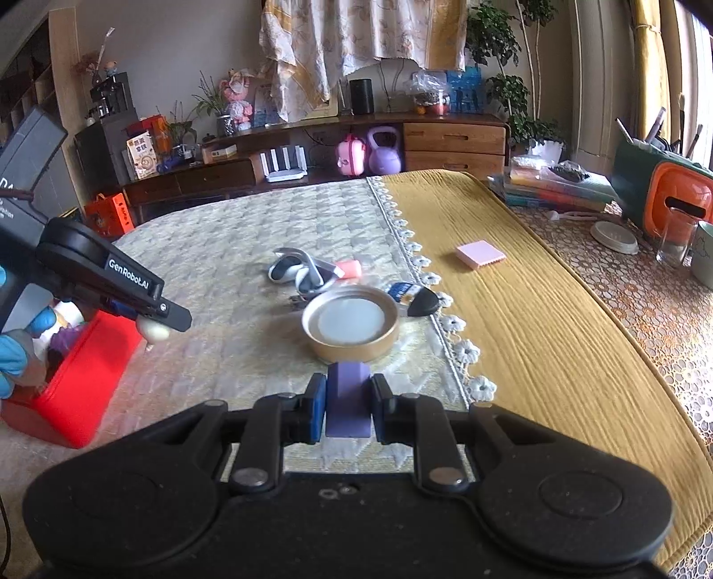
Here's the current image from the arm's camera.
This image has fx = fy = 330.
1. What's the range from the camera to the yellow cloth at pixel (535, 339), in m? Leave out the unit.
0.245
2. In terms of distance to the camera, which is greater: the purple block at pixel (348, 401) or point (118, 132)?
point (118, 132)
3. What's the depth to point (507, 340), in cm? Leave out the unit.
24.9
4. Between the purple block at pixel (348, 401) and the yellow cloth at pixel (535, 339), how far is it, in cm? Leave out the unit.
19.8
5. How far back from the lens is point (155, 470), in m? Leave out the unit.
0.052
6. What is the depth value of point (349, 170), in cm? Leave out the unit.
160.8
